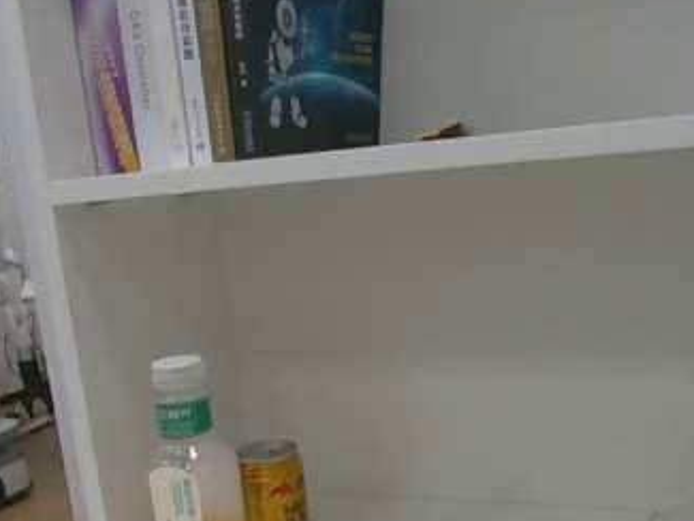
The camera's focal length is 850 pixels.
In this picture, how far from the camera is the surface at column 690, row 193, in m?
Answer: about 0.700 metres
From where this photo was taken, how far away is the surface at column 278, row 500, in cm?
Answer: about 72.8 centimetres
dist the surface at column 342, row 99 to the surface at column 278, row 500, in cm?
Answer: about 35.5 centimetres
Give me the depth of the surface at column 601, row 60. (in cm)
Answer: about 72.2 centimetres
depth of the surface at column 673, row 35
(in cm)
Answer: about 69.8 centimetres
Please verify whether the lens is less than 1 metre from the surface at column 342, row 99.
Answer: yes
